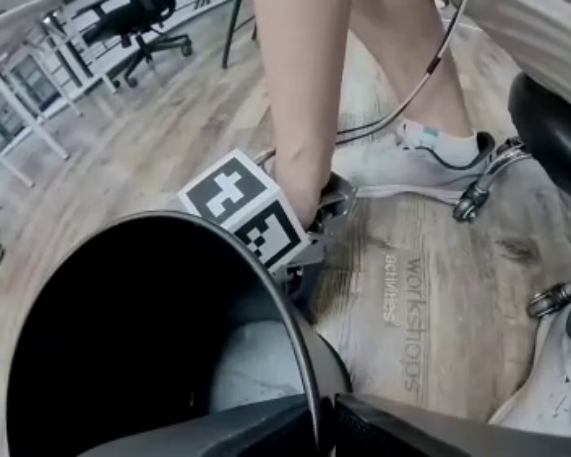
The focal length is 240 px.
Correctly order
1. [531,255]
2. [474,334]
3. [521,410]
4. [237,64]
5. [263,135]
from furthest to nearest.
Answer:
[237,64] > [263,135] > [531,255] > [474,334] > [521,410]

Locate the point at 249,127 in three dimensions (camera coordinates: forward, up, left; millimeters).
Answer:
(656, 271, 100)

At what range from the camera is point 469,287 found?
0.281 metres

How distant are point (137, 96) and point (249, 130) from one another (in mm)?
1058

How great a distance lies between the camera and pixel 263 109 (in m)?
0.699

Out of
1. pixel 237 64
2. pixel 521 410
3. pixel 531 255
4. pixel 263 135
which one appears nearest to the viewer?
pixel 521 410

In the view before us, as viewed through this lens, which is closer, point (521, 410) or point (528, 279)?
point (521, 410)

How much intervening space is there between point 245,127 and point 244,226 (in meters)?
0.558

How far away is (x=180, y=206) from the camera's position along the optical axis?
21.50 inches

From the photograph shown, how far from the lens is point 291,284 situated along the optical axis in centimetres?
27.3

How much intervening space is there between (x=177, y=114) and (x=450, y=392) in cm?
107.7

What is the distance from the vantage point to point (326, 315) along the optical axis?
0.322 m

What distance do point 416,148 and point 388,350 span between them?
0.950ft

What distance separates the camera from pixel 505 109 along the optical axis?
0.485 meters

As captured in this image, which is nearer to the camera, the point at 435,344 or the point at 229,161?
the point at 229,161

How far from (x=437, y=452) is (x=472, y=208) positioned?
0.400m

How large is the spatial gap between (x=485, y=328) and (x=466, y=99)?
0.613 m

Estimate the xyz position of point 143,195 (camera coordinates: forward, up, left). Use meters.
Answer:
(0.624, 0.095, 0.371)

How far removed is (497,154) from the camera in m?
0.277

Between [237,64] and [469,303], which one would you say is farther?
[237,64]

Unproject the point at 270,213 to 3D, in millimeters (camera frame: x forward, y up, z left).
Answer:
(188, 12, 12)

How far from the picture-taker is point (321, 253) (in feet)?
0.804

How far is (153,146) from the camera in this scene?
772 millimetres
